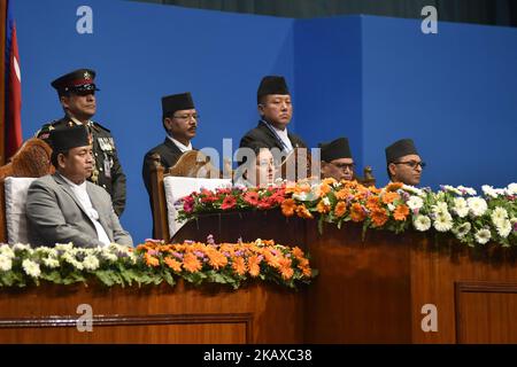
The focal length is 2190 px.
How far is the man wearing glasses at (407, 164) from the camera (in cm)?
1114.1
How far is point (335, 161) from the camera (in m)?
10.586
